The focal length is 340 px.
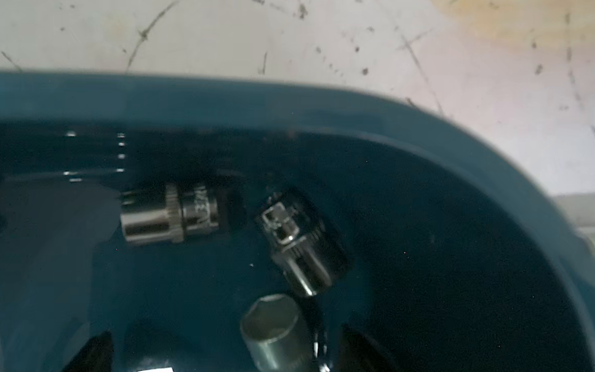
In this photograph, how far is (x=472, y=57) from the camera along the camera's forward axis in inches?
4.96

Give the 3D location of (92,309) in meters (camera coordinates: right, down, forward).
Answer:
(-0.062, 0.035, 0.095)

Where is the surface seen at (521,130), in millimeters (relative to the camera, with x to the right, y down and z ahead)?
(74, -19, 135)

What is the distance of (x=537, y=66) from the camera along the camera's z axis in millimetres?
134

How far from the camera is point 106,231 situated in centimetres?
9.4

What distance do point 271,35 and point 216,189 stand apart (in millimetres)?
48

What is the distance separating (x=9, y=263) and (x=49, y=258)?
11 millimetres

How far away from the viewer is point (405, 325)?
0.101 meters

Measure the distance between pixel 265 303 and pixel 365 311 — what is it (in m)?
0.031

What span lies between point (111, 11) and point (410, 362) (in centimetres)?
12.3

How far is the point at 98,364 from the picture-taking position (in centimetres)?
7.6

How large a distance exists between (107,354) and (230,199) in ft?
0.162

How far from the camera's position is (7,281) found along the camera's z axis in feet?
0.284

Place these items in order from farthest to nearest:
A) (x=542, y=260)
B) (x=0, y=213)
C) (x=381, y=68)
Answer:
(x=381, y=68), (x=0, y=213), (x=542, y=260)

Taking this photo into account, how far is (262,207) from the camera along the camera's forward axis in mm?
101

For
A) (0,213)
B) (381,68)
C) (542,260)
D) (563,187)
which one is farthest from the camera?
(563,187)

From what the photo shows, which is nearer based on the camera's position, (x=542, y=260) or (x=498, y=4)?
(x=542, y=260)

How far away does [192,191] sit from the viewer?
0.089m

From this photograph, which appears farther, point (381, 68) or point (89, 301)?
point (381, 68)

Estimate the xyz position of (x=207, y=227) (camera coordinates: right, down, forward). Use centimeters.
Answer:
(-2.5, 1.0, 9.0)

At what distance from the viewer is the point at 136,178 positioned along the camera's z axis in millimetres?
92

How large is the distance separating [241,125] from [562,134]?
13.9 cm
